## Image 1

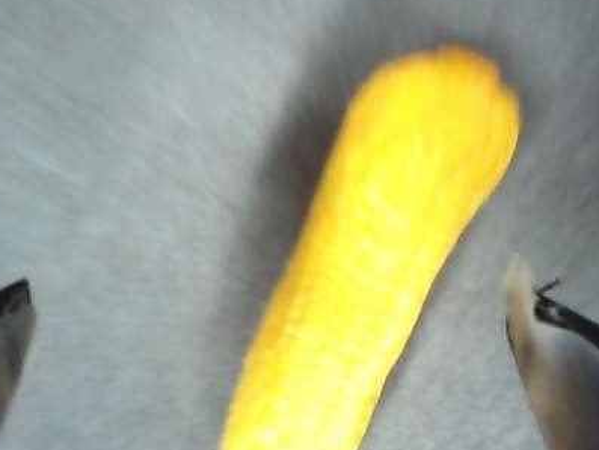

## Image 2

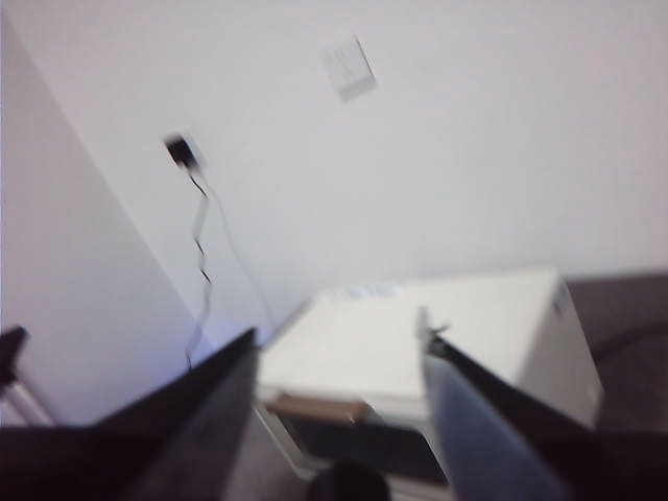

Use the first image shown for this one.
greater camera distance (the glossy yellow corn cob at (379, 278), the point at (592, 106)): point at (592, 106)
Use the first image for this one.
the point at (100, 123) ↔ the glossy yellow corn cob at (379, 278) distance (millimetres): 96
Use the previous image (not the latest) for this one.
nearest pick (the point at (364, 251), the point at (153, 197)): point at (364, 251)
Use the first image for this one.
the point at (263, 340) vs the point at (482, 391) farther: point at (482, 391)
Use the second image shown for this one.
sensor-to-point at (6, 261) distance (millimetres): 1182
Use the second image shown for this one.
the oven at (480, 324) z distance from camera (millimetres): 475
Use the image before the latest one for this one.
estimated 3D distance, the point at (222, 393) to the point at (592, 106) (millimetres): 133
